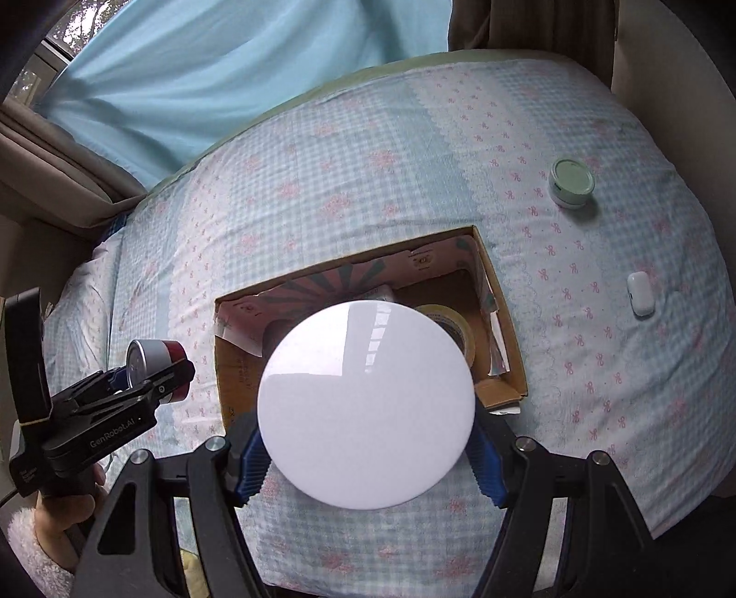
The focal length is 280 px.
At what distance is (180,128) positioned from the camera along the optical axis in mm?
671

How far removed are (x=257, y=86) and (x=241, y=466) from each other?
1.003m

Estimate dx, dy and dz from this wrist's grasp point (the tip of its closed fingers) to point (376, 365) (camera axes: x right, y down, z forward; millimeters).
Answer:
(1, -22, -51)

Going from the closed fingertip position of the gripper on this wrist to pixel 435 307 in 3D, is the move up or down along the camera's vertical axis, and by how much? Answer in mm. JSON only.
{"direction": "up", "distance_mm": 45}

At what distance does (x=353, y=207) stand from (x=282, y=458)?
388mm

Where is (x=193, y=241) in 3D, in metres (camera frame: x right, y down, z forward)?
(-0.380, -0.158, 0.513)

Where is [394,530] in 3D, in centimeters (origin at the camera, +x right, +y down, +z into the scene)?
(3.2, 27.6, 28.3)

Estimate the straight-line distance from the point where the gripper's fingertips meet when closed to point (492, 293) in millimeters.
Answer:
162

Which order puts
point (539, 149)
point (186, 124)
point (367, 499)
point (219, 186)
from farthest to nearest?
point (186, 124)
point (219, 186)
point (539, 149)
point (367, 499)

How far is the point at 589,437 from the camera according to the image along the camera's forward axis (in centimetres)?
24.0

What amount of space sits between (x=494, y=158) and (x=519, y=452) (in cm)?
42.5

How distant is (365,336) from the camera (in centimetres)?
8.2

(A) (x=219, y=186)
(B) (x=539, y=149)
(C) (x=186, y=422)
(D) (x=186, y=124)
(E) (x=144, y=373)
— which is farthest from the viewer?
(D) (x=186, y=124)

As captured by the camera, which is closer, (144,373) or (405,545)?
(144,373)

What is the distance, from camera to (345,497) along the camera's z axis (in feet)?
0.224

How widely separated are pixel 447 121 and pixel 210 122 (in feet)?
2.720

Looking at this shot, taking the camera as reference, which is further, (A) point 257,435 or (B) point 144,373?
(B) point 144,373

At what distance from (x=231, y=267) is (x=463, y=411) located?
0.482 meters

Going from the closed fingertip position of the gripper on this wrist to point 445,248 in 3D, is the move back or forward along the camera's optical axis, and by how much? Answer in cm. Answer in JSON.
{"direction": "forward", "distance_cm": 14.9}

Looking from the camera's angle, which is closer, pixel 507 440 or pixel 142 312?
pixel 507 440

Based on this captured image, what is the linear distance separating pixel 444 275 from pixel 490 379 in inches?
5.40

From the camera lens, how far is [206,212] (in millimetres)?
523

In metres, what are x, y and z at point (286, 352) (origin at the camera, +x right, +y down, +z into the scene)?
(-0.025, 0.011, 0.082)

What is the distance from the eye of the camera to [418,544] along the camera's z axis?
26.8 cm

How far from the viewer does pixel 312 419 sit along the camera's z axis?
7.5 centimetres

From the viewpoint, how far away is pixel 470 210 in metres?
0.349

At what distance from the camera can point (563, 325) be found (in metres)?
0.288
